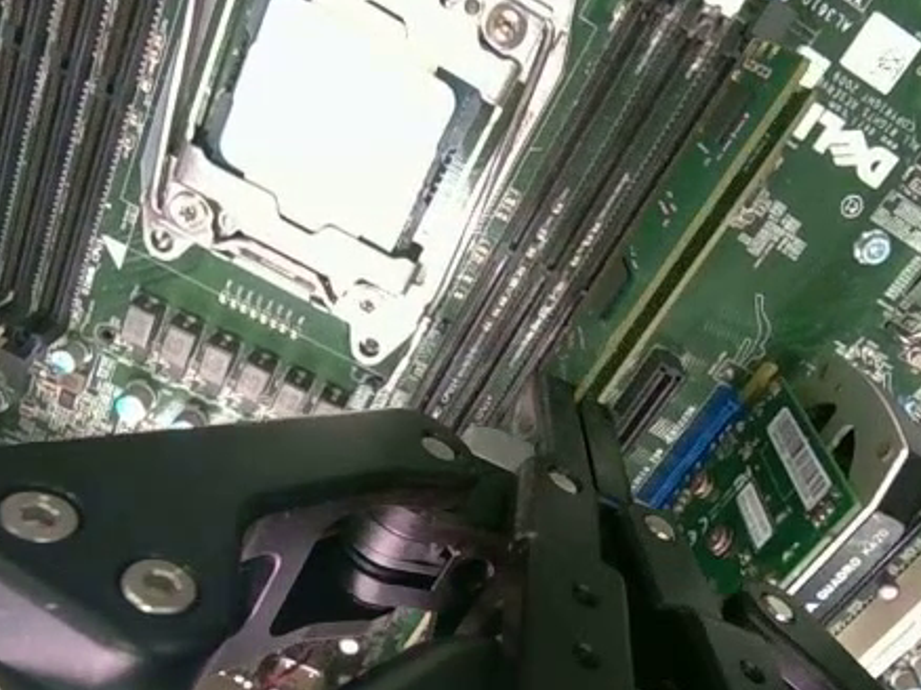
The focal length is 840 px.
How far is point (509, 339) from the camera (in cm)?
21.0
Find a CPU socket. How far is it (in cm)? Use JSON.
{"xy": [358, 108], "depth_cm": 17.8}
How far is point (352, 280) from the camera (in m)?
0.201
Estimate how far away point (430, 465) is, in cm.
11.9
